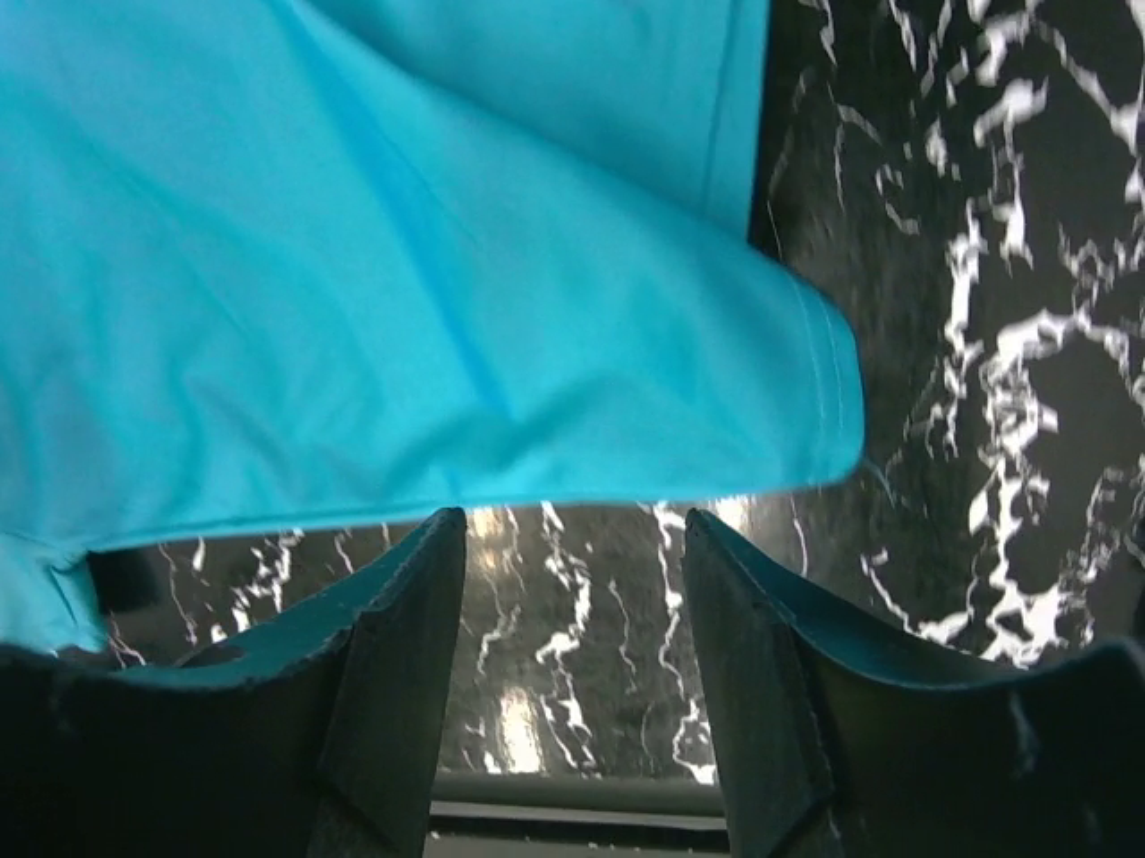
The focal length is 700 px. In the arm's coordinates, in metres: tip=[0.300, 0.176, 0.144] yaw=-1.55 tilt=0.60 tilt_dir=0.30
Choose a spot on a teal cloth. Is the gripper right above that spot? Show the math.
Teal cloth: at (351, 260)
Where the gripper would land: (632, 401)
Error right in the image ~ -0.111 m
Error up in the image ~ 0.049 m
Image right, in the arm's axes = (cos(yaw), sin(yaw)) = (cos(-1.55), sin(-1.55)) = (0.021, -1.000)
Image up, in the arm's axes = (-sin(yaw), cos(yaw)) = (1.000, 0.021)
Move = error right * image right + error up * image up = -0.111 * (0.021, -1.000) + 0.049 * (1.000, 0.021) = (0.047, 0.112) m
New position = tip + move = (0.300, 0.176) + (0.047, 0.112) = (0.347, 0.288) m
Distance to move = sqrt(0.047**2 + 0.112**2) = 0.121 m
Lined up (within 0.02 m)? 0.121 >= 0.02, so no
